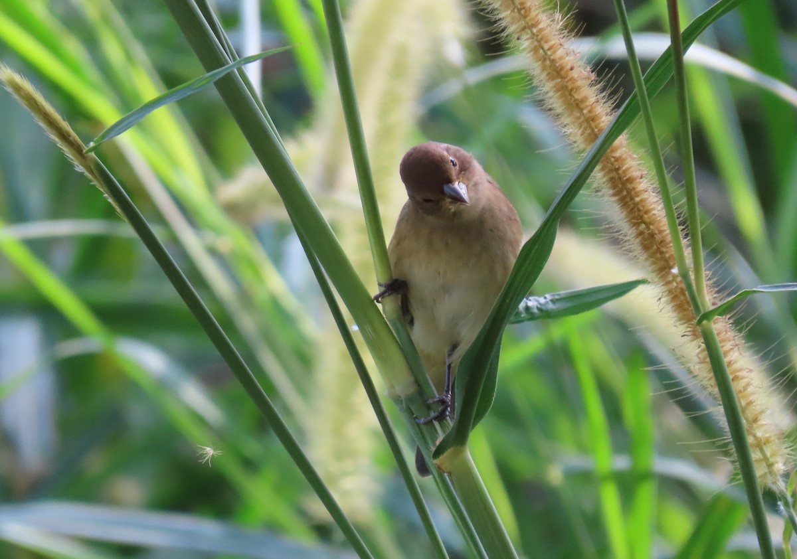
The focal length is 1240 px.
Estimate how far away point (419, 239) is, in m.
0.42
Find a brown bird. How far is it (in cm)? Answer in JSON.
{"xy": [447, 256], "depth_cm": 41.7}
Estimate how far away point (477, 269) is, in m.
0.42
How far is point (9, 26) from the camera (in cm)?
38.2
